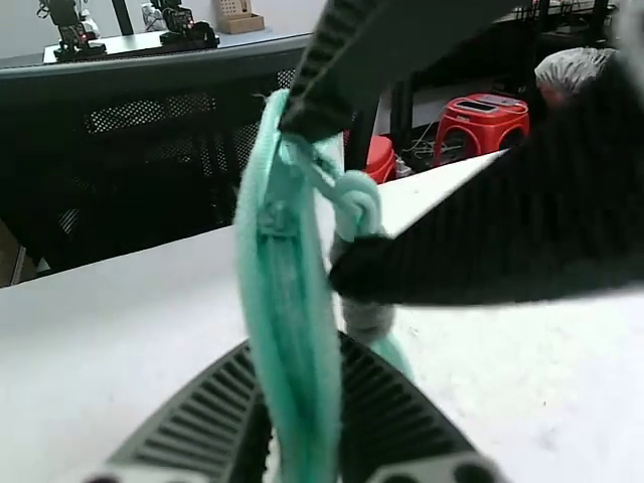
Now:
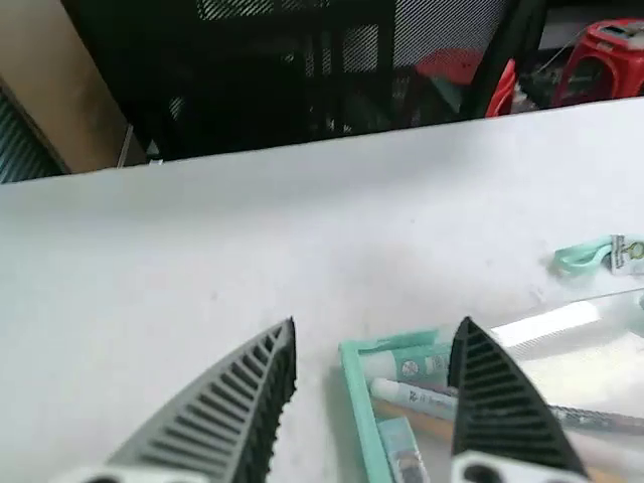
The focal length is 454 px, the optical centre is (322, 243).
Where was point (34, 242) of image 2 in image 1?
out of view
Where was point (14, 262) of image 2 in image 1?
out of view
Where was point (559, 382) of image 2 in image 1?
[444, 401]
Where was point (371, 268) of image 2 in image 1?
hidden
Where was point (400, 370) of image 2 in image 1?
hidden
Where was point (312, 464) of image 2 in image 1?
out of view
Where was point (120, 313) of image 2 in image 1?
[10, 427]
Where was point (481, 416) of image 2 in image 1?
on the gripper
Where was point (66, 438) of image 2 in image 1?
out of view
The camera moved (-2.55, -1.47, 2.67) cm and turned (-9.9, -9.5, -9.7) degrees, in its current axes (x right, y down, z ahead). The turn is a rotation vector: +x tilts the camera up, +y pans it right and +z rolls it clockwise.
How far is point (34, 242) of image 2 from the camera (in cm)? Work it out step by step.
In image 1: out of view, so can't triangulate
Estimated depth ≈ 38.7 cm
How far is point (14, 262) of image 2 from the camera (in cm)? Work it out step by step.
In image 1: out of view, so can't triangulate
Estimated depth ≈ 37.0 cm
